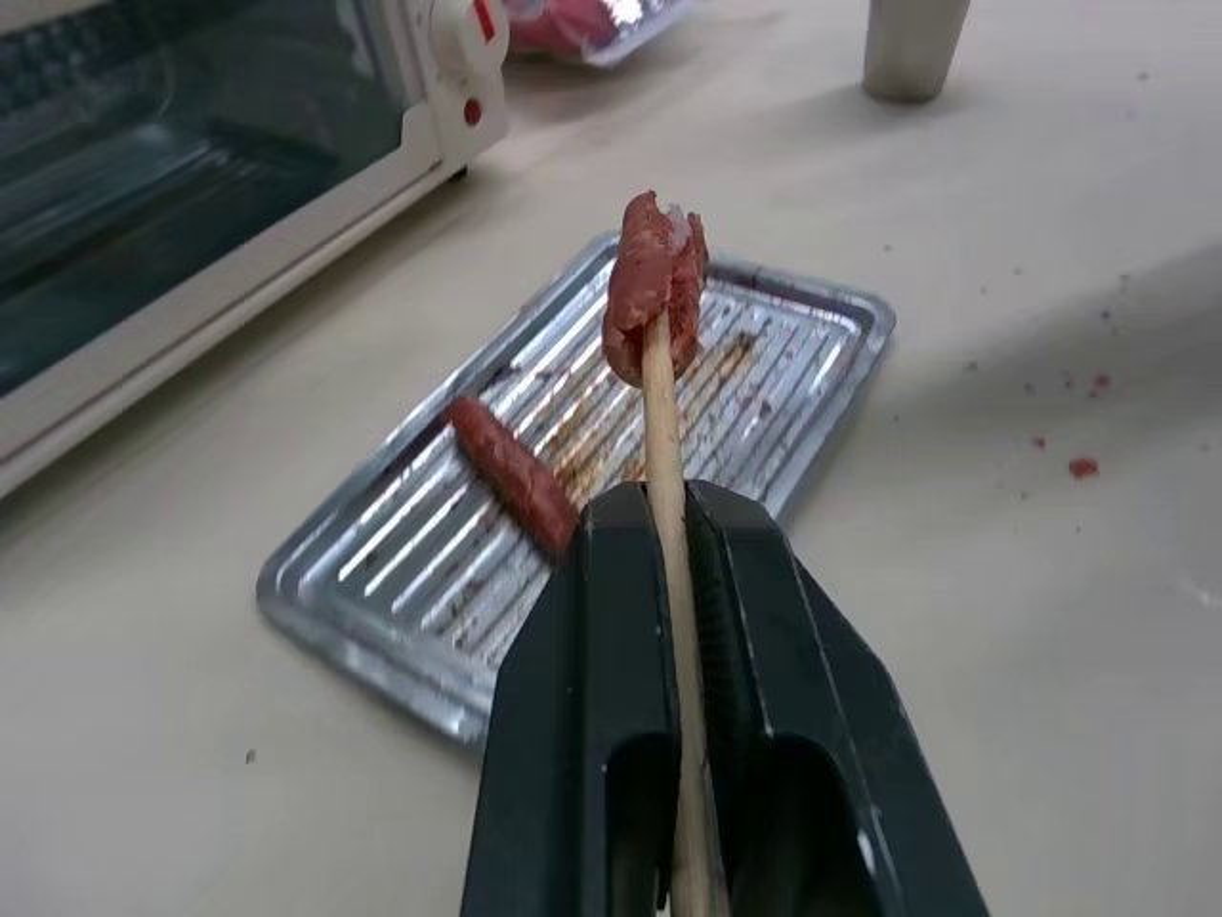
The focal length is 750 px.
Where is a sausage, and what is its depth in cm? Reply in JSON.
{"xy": [527, 488], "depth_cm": 23.6}
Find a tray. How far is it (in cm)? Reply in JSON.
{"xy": [409, 581], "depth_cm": 21.9}
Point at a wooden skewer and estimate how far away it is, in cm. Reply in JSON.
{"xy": [697, 877], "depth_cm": 6.5}
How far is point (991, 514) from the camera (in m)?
0.233
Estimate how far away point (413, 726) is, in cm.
19.4
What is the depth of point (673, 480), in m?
0.095
